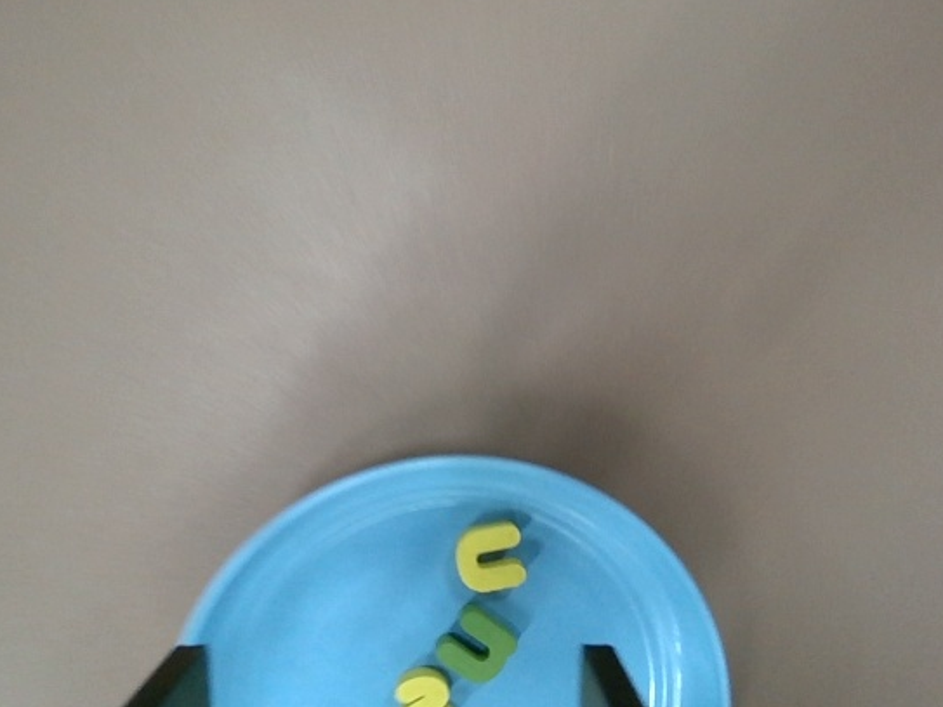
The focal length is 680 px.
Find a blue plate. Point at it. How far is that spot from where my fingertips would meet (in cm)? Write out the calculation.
Where the fingertips would meet: at (397, 663), depth ≈ 16.4 cm
Blue plate: at (336, 601), depth ≈ 24.3 cm
Forward = object depth − fingertip depth = 24.3 − 16.4 = 7.9 cm
Right of the fingertips ≈ -2.7 cm
Down from the fingertips ≈ 0.8 cm
Distance = √(forward² + right² + down²) = √(7.9² + (-2.7)² + 0.8²) = 8.4 cm
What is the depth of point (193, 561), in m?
0.245
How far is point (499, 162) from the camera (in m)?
0.241
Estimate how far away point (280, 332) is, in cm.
24.0
